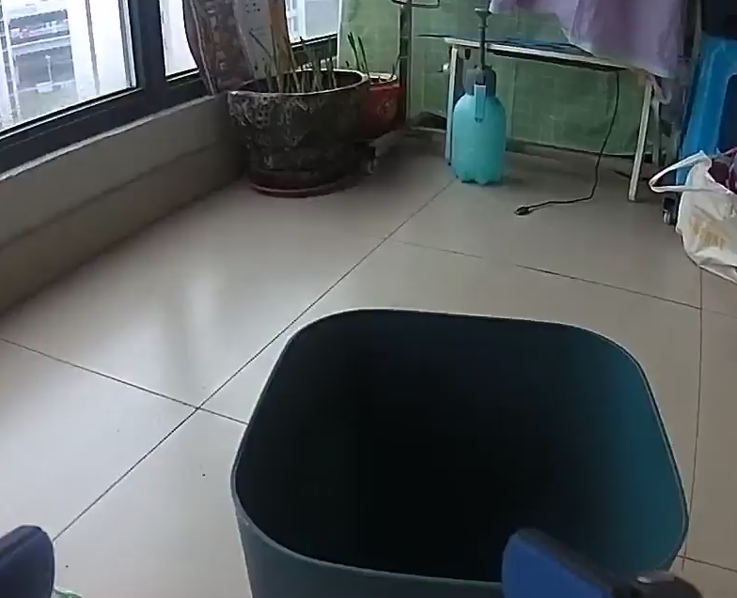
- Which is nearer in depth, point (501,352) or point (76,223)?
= point (501,352)
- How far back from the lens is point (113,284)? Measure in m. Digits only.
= 1.18
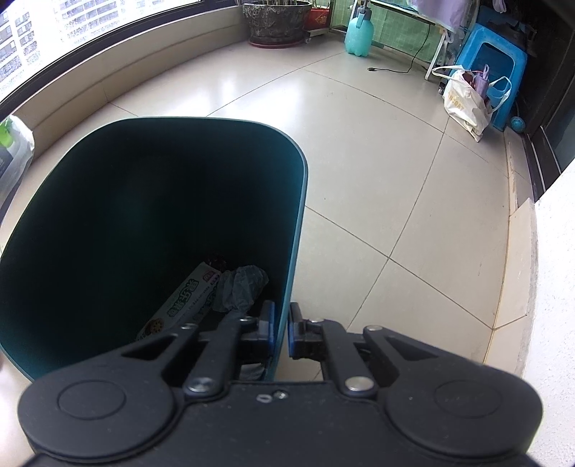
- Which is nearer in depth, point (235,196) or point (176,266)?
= point (235,196)
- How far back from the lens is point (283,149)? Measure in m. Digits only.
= 0.18
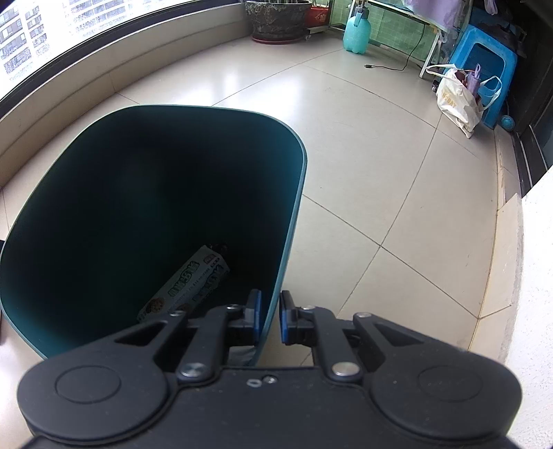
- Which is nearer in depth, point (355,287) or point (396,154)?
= point (355,287)
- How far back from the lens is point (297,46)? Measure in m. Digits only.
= 1.03
